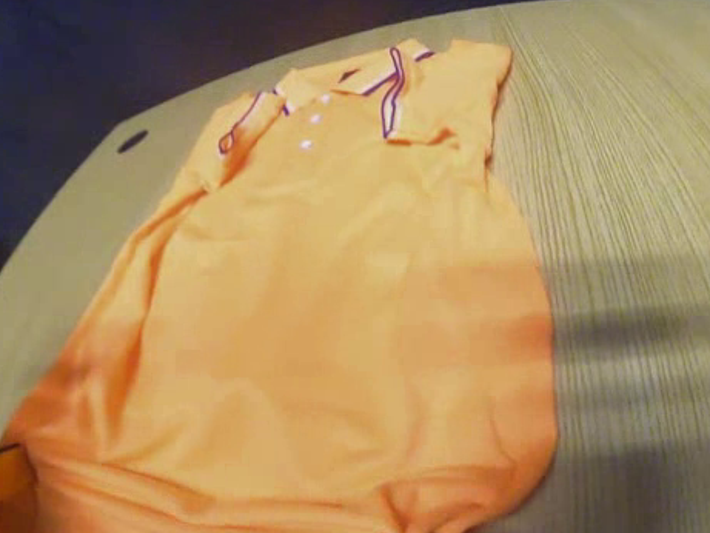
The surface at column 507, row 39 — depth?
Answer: Looks like 445 mm.
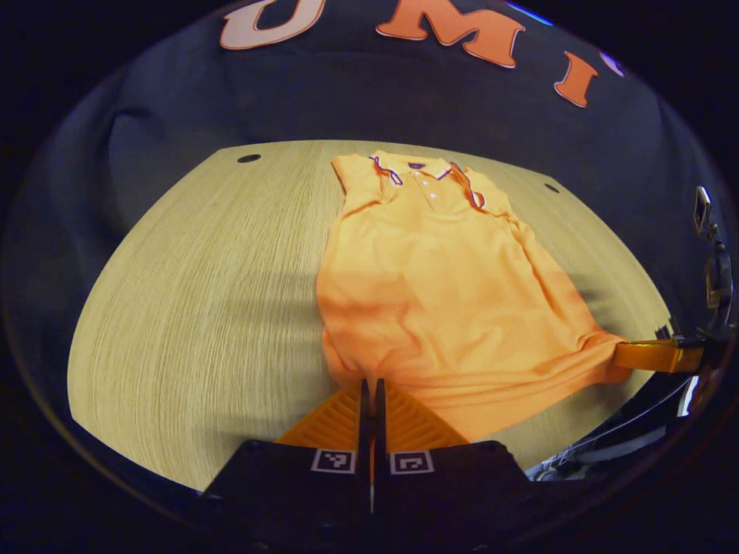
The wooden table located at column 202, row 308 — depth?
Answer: Looks like 195 mm.
